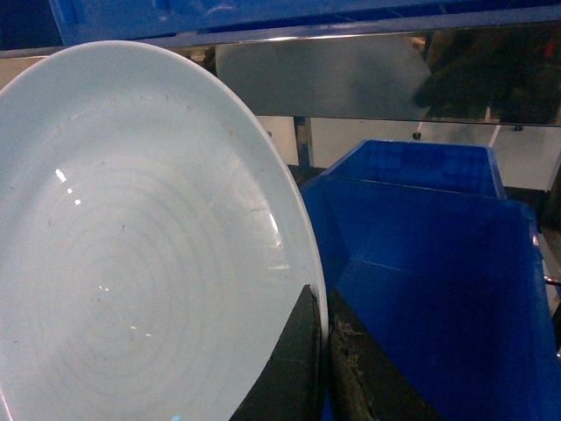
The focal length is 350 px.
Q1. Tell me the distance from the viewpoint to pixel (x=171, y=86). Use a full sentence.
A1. Pixel (x=171, y=86) has a depth from the camera of 4.6 in.

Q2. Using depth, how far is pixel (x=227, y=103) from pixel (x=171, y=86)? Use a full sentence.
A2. A straight line from pixel (x=227, y=103) to pixel (x=171, y=86) would be 1.2 in long.

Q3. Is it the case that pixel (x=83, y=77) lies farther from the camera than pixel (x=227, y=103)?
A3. yes

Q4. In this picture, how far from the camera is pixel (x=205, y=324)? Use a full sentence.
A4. From the lens, pixel (x=205, y=324) is about 4.7 in away.

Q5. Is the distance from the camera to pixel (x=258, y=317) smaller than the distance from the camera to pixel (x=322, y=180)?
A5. yes

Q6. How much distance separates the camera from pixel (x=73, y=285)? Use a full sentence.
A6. The distance between the lens and pixel (x=73, y=285) is 5.6 in.

